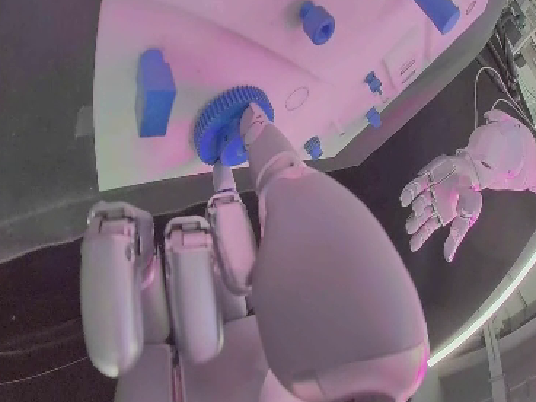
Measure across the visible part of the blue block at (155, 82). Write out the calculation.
Actual span ≈ 3.1 cm
Edges: (155, 48), (155, 136)
Span in the image = 136 − 48 = 88 px
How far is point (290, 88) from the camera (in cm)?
14.3
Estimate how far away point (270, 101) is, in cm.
14.3
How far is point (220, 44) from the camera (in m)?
0.08
